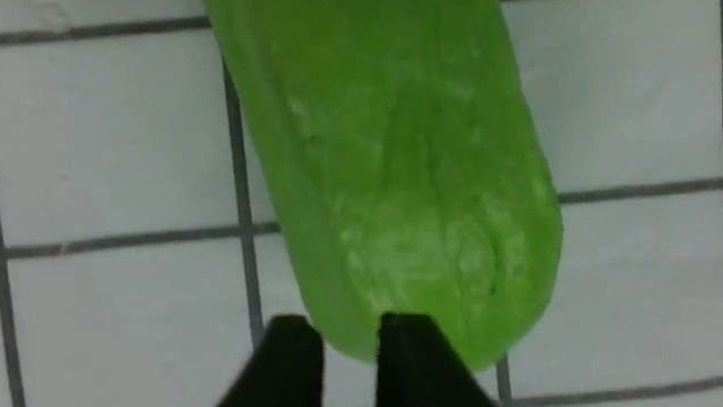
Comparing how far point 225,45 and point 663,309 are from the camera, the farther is point 663,309.
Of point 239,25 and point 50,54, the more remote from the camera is point 50,54.
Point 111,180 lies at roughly 20 cm from the camera.
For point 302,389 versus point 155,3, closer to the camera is point 302,389.
